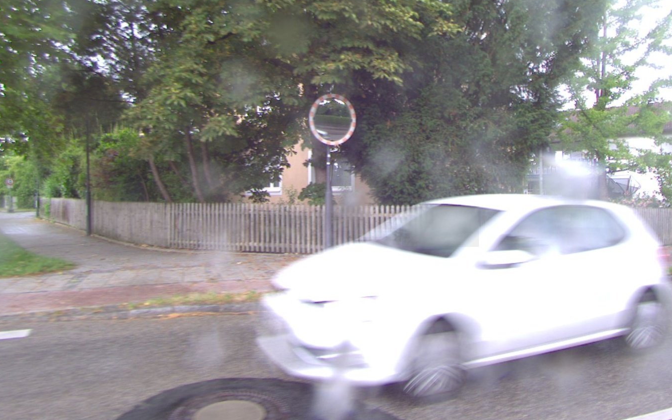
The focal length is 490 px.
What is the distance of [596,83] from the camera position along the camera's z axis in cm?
1349

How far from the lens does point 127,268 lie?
8178mm

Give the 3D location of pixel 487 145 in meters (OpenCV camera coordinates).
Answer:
(3.29, -1.34, 10.48)

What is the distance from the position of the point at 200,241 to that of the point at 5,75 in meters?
7.06

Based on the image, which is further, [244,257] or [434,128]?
[434,128]

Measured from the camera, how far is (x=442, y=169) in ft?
34.0

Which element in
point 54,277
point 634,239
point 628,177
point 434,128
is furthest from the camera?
point 628,177

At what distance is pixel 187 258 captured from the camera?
30.1ft

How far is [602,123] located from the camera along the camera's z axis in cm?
1362

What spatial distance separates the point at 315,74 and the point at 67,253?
622cm

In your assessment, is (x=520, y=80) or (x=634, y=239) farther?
(x=520, y=80)

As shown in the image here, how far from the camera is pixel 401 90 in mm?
10162

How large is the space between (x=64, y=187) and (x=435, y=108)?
606 inches

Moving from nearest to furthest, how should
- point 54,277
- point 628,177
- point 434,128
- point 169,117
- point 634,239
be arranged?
point 634,239
point 54,277
point 169,117
point 434,128
point 628,177

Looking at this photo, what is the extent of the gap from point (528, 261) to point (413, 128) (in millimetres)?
6340

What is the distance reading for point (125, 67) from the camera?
29.8 ft

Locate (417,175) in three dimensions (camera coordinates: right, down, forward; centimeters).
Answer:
(173, -71, 1029)

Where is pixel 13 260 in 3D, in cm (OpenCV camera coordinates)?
(-582, 86, 909)

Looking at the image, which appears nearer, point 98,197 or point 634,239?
point 634,239

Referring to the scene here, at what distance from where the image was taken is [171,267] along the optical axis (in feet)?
27.5

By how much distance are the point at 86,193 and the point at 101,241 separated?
3634mm

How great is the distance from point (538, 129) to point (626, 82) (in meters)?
6.62

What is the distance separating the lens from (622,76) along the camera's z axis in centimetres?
1358
